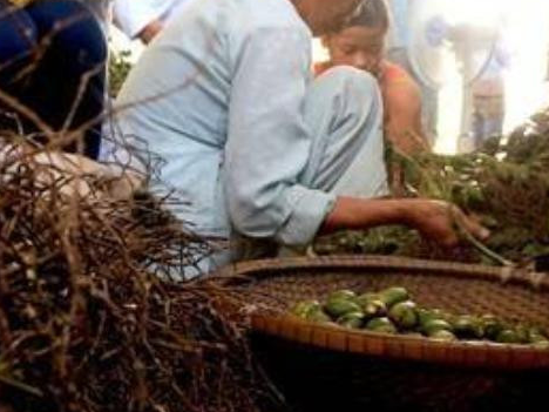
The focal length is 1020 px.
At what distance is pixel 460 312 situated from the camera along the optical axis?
2.82 m

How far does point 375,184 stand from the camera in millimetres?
3638

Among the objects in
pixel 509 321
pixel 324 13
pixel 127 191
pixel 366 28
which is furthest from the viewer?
pixel 366 28

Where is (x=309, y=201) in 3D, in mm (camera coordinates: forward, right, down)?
(3008, 97, -14)

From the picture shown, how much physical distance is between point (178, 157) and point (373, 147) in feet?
2.70

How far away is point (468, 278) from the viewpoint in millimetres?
2862

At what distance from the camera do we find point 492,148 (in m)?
4.15

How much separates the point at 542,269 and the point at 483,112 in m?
7.07

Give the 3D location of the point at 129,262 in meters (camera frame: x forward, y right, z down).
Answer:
(1.44, -0.21, 0.08)

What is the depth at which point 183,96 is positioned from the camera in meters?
3.14

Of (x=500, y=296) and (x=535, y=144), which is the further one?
(x=535, y=144)

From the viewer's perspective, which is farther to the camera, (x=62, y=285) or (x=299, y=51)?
(x=299, y=51)

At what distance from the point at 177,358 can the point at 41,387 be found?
38 centimetres

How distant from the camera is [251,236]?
10.3 ft

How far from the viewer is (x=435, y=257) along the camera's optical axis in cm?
345

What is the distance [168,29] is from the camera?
319 centimetres

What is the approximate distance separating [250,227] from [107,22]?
2.60ft

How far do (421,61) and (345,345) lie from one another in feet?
20.3

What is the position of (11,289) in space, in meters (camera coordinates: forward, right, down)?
(1.20, -0.32, 0.10)

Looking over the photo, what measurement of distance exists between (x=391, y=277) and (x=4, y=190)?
6.07 ft

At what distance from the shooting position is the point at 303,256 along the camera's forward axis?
305 centimetres

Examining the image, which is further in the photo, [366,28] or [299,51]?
[366,28]

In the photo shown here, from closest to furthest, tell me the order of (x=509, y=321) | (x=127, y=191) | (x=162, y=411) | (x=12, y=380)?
(x=12, y=380)
(x=162, y=411)
(x=127, y=191)
(x=509, y=321)
